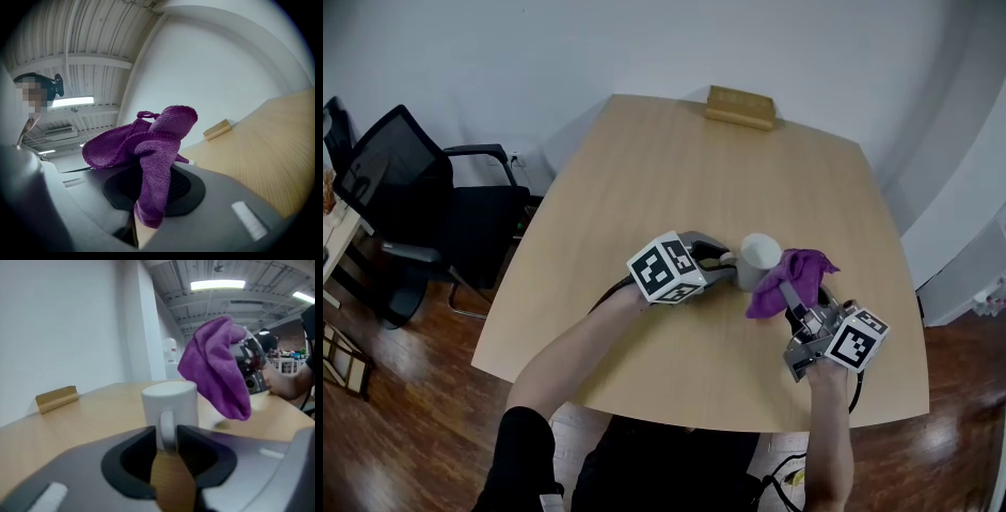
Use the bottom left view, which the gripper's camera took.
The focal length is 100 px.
In the real scene, the spot at pixel (127, 403) and the spot at pixel (219, 324) are separated by 35.1 cm, point to point.
Relative to the camera, the spot at pixel (127, 403) sits at a depth of 35.0 cm.
In this image, the depth of the spot at pixel (234, 307) is roughly 220.5 cm.
Looking at the spot at pixel (163, 317) and the spot at pixel (145, 294), the one further back is the spot at pixel (163, 317).
The nearer to the camera, of the spot at pixel (106, 339) and the spot at pixel (219, 324), is the spot at pixel (219, 324).
The spot at pixel (189, 360) lies at roughly 13.0 cm from the camera.
